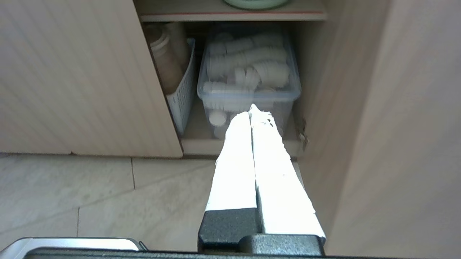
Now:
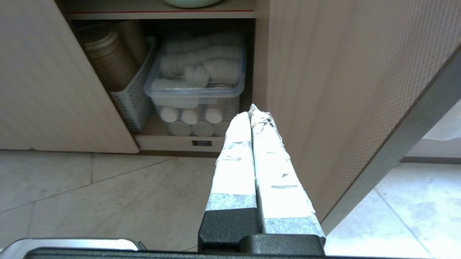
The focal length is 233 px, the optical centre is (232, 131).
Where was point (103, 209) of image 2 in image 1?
[150, 215]
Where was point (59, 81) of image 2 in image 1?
[117, 84]
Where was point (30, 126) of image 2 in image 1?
[76, 131]
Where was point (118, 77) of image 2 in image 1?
[167, 80]
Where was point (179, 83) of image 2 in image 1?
[231, 86]
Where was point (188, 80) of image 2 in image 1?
[238, 82]
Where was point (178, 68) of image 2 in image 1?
[225, 71]
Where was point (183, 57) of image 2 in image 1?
[229, 59]
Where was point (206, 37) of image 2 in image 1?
[249, 39]
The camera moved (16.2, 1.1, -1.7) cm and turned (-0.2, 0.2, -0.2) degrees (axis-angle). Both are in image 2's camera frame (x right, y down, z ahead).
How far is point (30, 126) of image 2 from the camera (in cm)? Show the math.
Match in image 1: (76, 131)
Lens distortion: small
Corrected for the turn = (76, 131) rotated by (0.2, -0.2, 0.2) degrees = (75, 130)
Disparity in x = 75 − 30 = 45 px
Pixels from centre = 75 − 232 = -157 px
Depth = (focal length × move right − pixels from centre × move ahead) / disparity = (233 × 16.2 − (-157) × (-1.7)) / 45 = (3774.6 − 266.9) / 45 = 3507.7 / 45 = 77.9 cm
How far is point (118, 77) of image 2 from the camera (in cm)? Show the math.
Match in image 1: (167, 80)
Lens distortion: small
Corrected for the turn = (167, 80) rotated by (0.2, -0.2, 0.2) degrees = (166, 79)
Disparity in x = 166 − 118 = 48 px
Pixels from centre = 166 − 232 = -66 px
Depth = (focal length × move right − pixels from centre × move ahead) / disparity = (233 × 16.2 − (-66) × (-1.7)) / 48 = (3774.6 − 112.2) / 48 = 3662.4 / 48 = 76.3 cm
